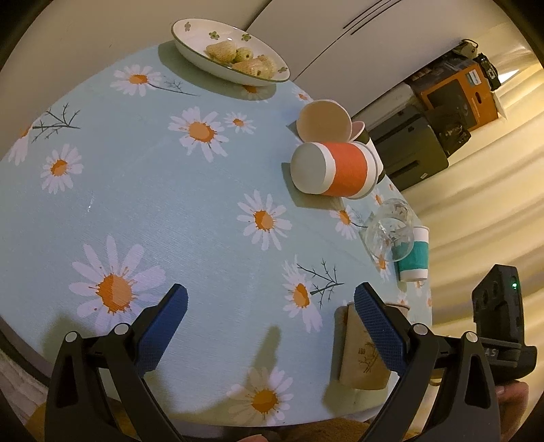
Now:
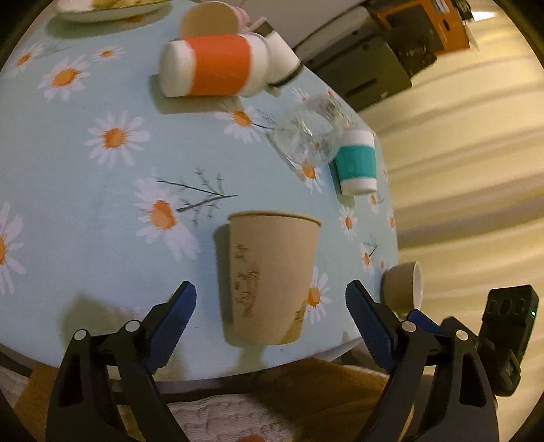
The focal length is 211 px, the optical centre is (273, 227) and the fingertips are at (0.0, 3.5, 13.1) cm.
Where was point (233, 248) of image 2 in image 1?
[353, 329]
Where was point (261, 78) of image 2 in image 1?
[369, 187]
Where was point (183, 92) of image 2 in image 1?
[318, 192]
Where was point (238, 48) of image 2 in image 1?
[359, 160]
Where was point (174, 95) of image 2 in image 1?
[310, 192]
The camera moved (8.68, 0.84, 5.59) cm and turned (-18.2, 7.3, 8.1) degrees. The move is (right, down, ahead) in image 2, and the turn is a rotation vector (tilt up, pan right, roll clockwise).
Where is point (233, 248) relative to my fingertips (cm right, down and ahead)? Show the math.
Same point in image 1: (353, 329)
Lens distortion: too large to triangulate
Depth by eye: about 13.9 cm
Right of the camera = (x - centre x) * depth / focal length = (233 - 273) * 13.9 / 211 = -2.6 cm
Down from the camera = (y - centre y) * depth / focal length = (248 - 227) * 13.9 / 211 = 1.4 cm
Offset = (right, down, depth) - fingertips = (-2.6, 1.4, 13.9) - (0.0, 3.5, 13.1) = (-2.6, -2.1, 0.8) cm
Between the fingers? maybe
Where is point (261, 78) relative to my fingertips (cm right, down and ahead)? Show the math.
Same point in image 1: (369, 187)
Lens distortion: too large to triangulate
Depth by eye: about 16.6 cm
Right of the camera: about -1.1 cm
Down from the camera: about -14.4 cm
Offset = (right, down, depth) - fingertips = (-1.1, -14.4, 16.6) - (0.0, 3.5, 13.1) = (-1.1, -17.9, 3.5) cm
Between the fingers? no
